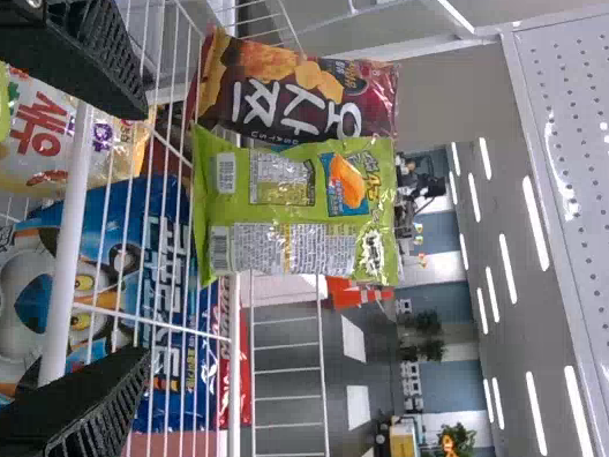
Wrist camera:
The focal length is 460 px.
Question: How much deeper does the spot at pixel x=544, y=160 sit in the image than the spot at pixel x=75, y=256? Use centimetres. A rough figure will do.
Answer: From the viewpoint, the spot at pixel x=544, y=160 is farther than the spot at pixel x=75, y=256 by approximately 19 cm.

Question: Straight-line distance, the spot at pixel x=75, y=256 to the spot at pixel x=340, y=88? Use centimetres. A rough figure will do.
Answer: The segment joining the spot at pixel x=75, y=256 and the spot at pixel x=340, y=88 has a length of 34 cm.

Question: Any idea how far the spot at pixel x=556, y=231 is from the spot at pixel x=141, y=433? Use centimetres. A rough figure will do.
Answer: A string stretched from the spot at pixel x=556, y=231 to the spot at pixel x=141, y=433 would measure 45 cm.

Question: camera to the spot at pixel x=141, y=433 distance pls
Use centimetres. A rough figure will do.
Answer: The spot at pixel x=141, y=433 appears at a camera distance of 43 cm.

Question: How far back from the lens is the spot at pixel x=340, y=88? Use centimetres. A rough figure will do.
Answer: Measured from the camera, the spot at pixel x=340, y=88 is 52 cm away.

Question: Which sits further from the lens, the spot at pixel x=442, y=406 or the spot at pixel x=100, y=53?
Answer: Of the spot at pixel x=100, y=53 and the spot at pixel x=442, y=406, the one farther from the camera is the spot at pixel x=442, y=406.

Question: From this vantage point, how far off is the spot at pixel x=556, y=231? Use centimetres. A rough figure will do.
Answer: The distance from the camera to the spot at pixel x=556, y=231 is 45 cm.

